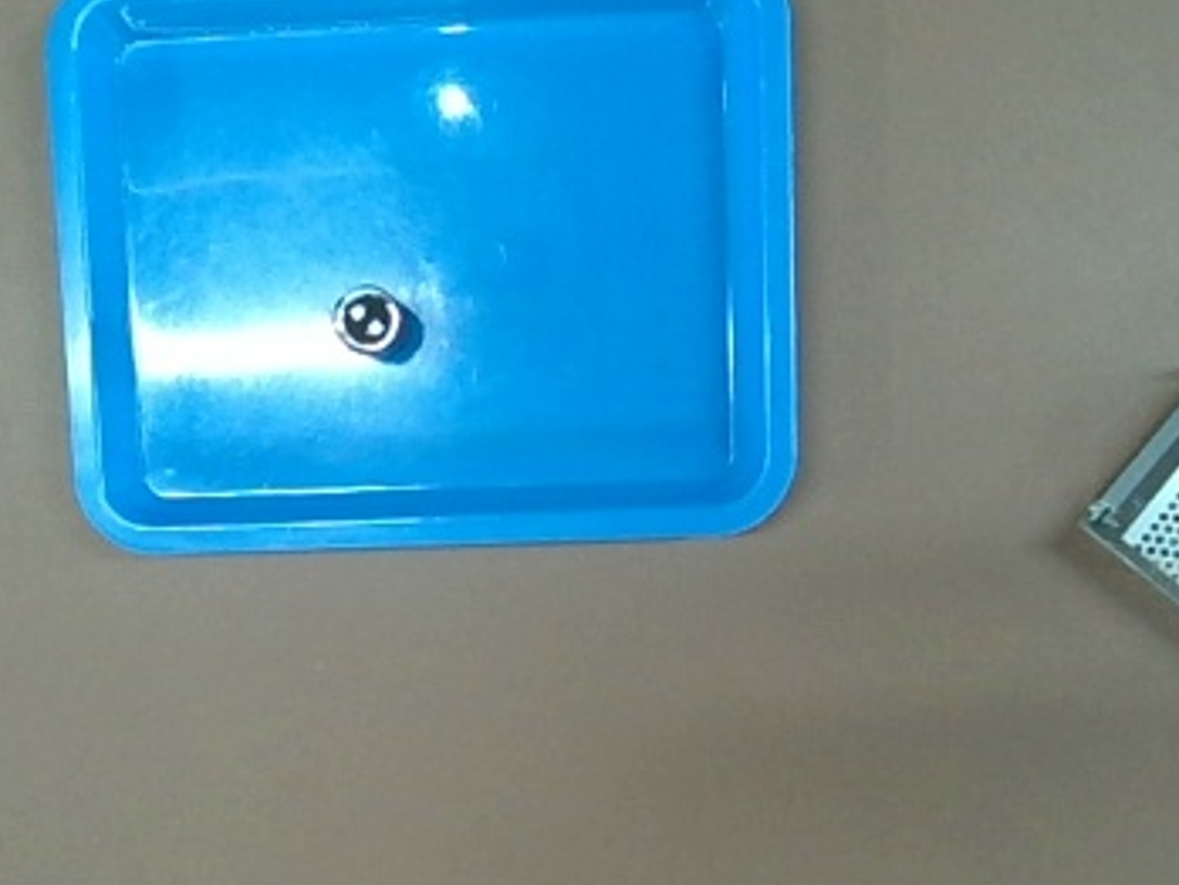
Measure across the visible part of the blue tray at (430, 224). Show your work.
Actual size ≈ 33.2 cm
Edge pixels: (61, 257), (787, 234)
Size in the image = √((787 − 61)² + (257 − 234)²) = 726 px
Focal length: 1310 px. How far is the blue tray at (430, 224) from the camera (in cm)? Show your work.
Depth = focal length × actual size / size in the image = 1310 × 33.2 / 726 = 59.9 cm
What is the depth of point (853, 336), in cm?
61.6
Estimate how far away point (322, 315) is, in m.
0.622
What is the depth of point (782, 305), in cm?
59.0
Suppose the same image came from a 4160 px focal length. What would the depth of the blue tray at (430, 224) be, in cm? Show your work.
Depth = focal length × actual size / size in the image = 4160 × 33.2 / 726 = 190.2 cm
